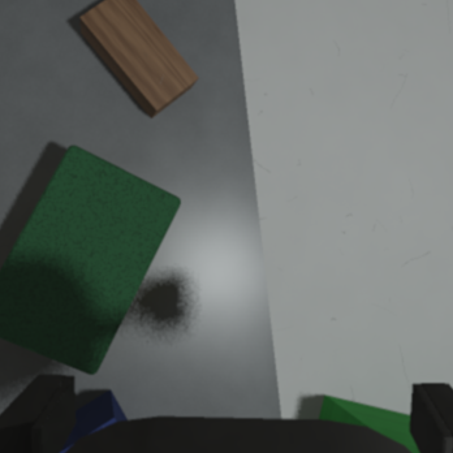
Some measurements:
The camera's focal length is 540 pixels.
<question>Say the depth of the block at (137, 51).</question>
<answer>It's 27cm away.</answer>
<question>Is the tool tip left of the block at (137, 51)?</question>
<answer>no</answer>
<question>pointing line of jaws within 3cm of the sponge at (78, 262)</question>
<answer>no</answer>
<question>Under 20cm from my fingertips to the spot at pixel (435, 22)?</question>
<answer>no</answer>
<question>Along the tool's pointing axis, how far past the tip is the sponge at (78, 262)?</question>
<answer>Roughly 10cm ahead of the tips.</answer>
